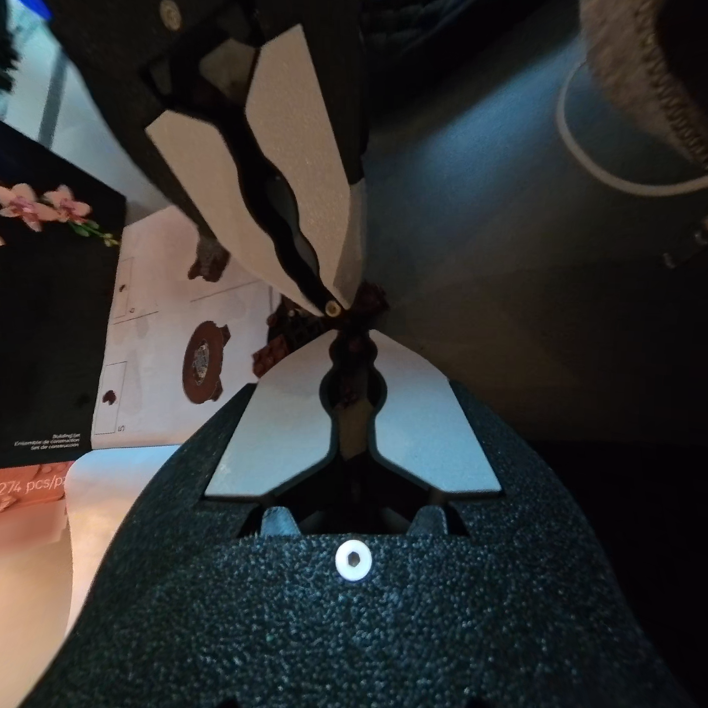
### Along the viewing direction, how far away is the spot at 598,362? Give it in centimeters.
approx. 11.7 centimeters

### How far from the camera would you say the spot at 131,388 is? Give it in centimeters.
approx. 22.5 centimeters

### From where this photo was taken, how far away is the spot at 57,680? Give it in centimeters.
approx. 4.1 centimeters

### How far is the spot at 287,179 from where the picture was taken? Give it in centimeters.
approx. 10.5 centimeters

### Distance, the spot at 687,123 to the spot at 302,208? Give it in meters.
approx. 0.103 meters

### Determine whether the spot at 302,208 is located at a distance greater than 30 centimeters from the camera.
no

